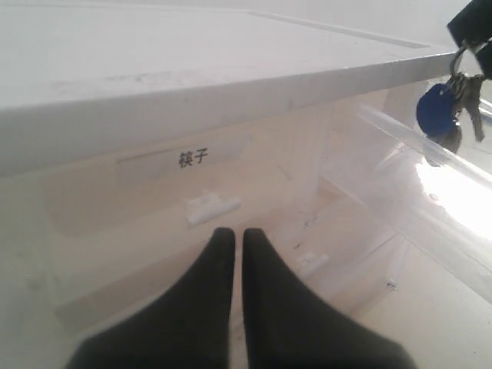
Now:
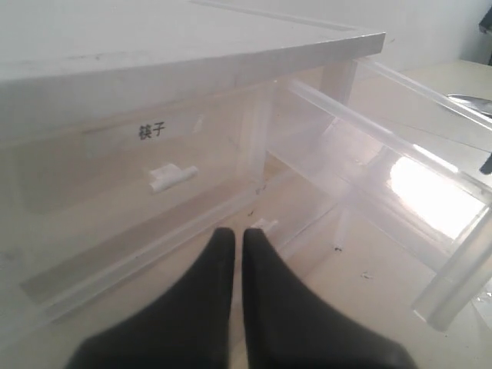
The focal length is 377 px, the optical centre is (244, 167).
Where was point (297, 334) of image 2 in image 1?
on the gripper
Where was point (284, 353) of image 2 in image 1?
on the gripper
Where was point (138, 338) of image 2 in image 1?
on the gripper
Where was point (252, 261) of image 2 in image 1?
on the gripper
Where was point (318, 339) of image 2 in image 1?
on the gripper
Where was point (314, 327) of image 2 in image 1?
on the gripper
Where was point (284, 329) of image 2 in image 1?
on the gripper
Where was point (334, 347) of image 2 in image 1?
on the gripper
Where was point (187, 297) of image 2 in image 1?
on the gripper
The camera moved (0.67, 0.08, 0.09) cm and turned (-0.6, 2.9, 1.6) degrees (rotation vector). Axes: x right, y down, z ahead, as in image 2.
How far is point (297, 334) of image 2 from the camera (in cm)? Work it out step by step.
Same point in image 1: it moves with the camera, so can't triangulate
Depth ≈ 5.8 cm
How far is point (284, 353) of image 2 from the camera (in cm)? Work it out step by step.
Same point in image 1: it moves with the camera, so can't triangulate
Depth ≈ 5.1 cm
